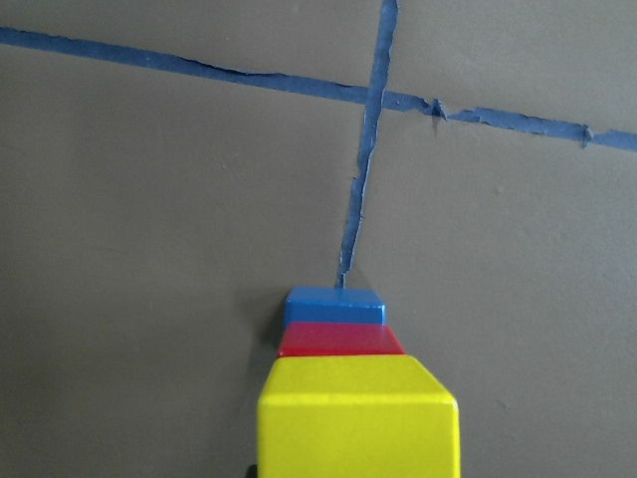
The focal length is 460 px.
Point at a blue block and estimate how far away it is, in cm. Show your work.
Pixel: (309, 304)
Opposite edges: (284, 306), (384, 304)
Apparent size = sqrt((384 - 284)^2 + (306 - 304)^2) = 100 px
Real size: about 4.9 cm
Depth = focal length * real size / apparent size = 460 * 4.9 / 100 = 22.5 cm
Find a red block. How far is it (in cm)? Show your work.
Pixel: (306, 339)
Opposite edges: (282, 339), (395, 336)
Apparent size = sqrt((395 - 282)^2 + (339 - 336)^2) = 113 px
Real size: about 4.9 cm
Depth = focal length * real size / apparent size = 460 * 4.9 / 113 = 19.9 cm
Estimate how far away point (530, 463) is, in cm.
28.1
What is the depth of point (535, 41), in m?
0.271
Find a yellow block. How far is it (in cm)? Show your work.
Pixel: (354, 415)
Opposite edges: (258, 416), (458, 416)
Apparent size = 458 - 258 = 200 px
Real size: about 5.4 cm
Depth = focal length * real size / apparent size = 460 * 5.4 / 200 = 12.4 cm
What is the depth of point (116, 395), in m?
0.280
